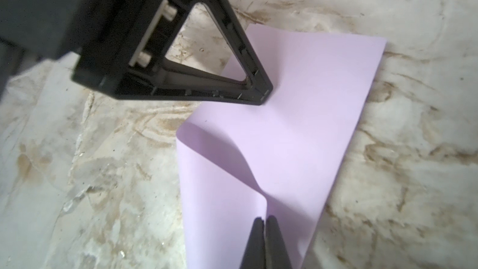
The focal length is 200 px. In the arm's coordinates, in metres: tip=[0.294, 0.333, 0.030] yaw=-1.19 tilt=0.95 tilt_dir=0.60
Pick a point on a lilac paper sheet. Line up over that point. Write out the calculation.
Lilac paper sheet: pixel (260, 157)
Spot straight below the gripper: (270, 226)
Error right in the picture ≈ -0.005 m
Error up in the picture ≈ 0.033 m
Picture right, in the arm's axes = (cos(yaw), sin(yaw)) = (cos(-1.19), sin(-1.19)) = (0.372, -0.928)
Picture up, in the arm's axes = (-sin(yaw), cos(yaw)) = (0.928, 0.372)
Move = error right * picture right + error up * picture up = -0.005 * (0.372, -0.928) + 0.033 * (0.928, 0.372) = (0.029, 0.017) m
New position = tip + move = (0.294, 0.333) + (0.029, 0.017) = (0.323, 0.350) m
Length of the move = sqrt(0.029^2 + 0.017^2) = 0.034 m
Lined up before the move (within 0.02 m)? 0.034 >= 0.02, so no
